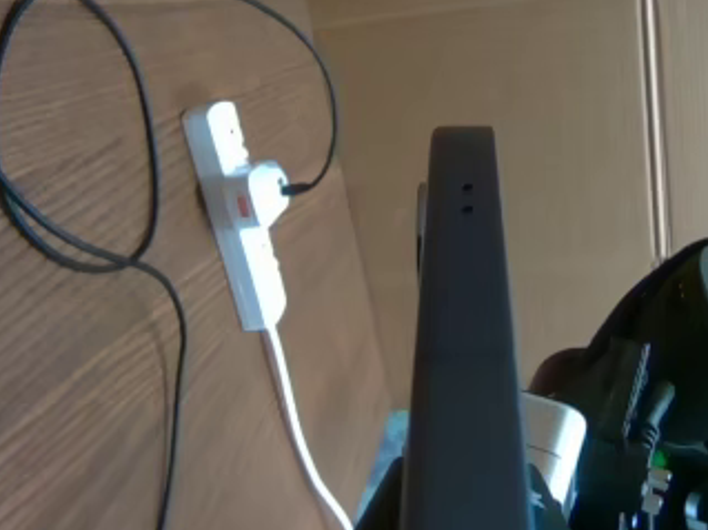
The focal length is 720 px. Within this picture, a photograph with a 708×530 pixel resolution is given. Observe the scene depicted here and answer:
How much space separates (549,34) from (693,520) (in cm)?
75.8

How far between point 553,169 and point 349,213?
301 millimetres

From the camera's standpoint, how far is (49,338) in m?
0.46

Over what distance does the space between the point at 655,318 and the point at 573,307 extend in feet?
2.72

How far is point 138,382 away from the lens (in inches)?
21.02

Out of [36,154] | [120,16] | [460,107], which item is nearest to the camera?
[36,154]

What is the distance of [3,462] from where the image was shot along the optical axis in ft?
1.36

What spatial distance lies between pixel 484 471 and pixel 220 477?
59.2 cm

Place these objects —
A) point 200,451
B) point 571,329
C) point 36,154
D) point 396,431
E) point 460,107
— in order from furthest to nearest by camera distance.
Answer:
point 396,431, point 571,329, point 460,107, point 200,451, point 36,154

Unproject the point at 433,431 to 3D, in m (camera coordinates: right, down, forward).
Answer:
(0.009, 0.018, 0.077)

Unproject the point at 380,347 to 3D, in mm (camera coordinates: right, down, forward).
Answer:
(46, 128, 1147)

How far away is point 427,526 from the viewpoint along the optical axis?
0.223 feet

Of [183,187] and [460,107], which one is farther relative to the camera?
[460,107]

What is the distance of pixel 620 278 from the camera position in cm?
100.5

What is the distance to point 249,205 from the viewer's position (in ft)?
2.06

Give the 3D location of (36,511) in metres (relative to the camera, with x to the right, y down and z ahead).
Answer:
(-0.171, 0.135, 0.434)

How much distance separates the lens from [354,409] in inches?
38.96

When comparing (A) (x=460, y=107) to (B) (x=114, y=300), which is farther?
(A) (x=460, y=107)

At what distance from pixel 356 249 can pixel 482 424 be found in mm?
1008

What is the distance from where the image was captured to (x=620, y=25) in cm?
87.4

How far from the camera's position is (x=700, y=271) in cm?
23.5

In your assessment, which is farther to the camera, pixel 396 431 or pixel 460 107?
pixel 396 431

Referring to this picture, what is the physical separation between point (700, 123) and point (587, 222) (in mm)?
205
